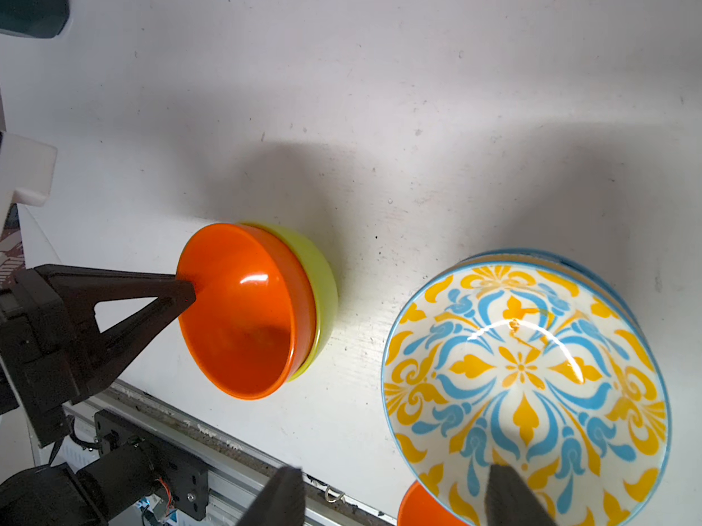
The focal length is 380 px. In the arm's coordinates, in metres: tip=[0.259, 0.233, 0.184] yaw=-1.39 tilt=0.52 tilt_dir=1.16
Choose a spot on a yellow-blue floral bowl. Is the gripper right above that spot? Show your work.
Yellow-blue floral bowl: pixel (523, 381)
Spot straight below the gripper: (493, 332)
Gap right in the picture ≈ 0.018 m
Gap up in the picture ≈ -0.023 m
Picture right, in the arm's axes = (cos(yaw), sin(yaw)) = (cos(-1.39), sin(-1.39)) = (0.180, -0.984)
Picture up, in the arm's axes = (-sin(yaw), cos(yaw)) = (0.984, 0.180)
Move = gap right × picture right + gap up × picture up = 0.018 × (0.180, -0.984) + (-0.023) × (0.984, 0.180) = (-0.019, -0.022) m
New position = tip + move = (0.259, 0.233) + (-0.019, -0.022) = (0.240, 0.211) m
Distance to move = √((-0.019)² + (-0.022)²) = 0.029 m
Lined up (within 0.02 m)? 0.029 ≥ 0.02, so no
